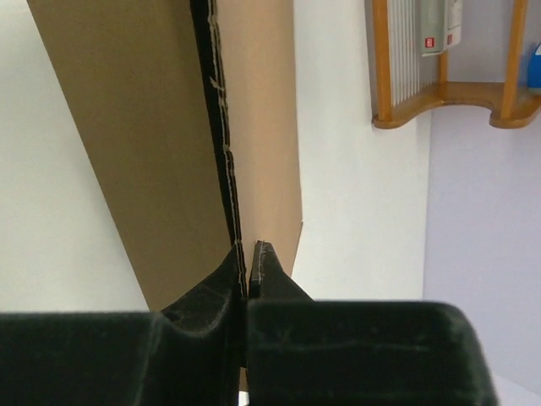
So how far away from us is the surface at (150, 342) in this picture, in centimetres?
Answer:
3.2 cm
Distance to the surface at (314, 249) exceeds distance to the surface at (72, 227) by how much, in centimetres?
Answer:
21.4 cm
the surface at (390, 46) or the surface at (111, 317) nearer to camera
Answer:
The surface at (111, 317)
From the camera's point of view, which is nearer: the surface at (40, 299) or the surface at (505, 330)?
Answer:
The surface at (40, 299)
Estimate how far the surface at (72, 227) lies from the surface at (314, 249) in the physical scene. I need it in centimetres.
Answer:
30.0 cm
